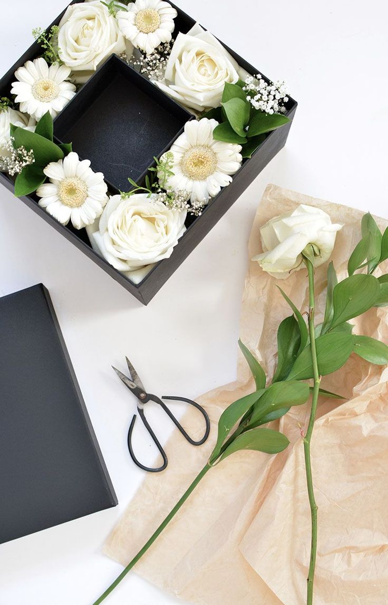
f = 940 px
What's the range from the camera to the white rose at pixel (136, 234)? [centimeters] Answer: 75.6 cm
How far back from the lens is the point at (369, 148)? [centimeters] Answer: 88.6 cm
How far are the black square box at pixel (120, 123) and the white rose at pixel (136, 234) from each other? [centimeters] Answer: 12.7 cm
Give me the range from the camera to the black square box at pixel (120, 123). [centimeters] Answer: 82.8 cm
If I'm looking through this camera, how far away is the vintage scissors? [centimeters] Answer: 86.9 cm
The white gerbera daisy at pixel (202, 161) further away than the point at (180, 335)? Return a boolean. Answer: false
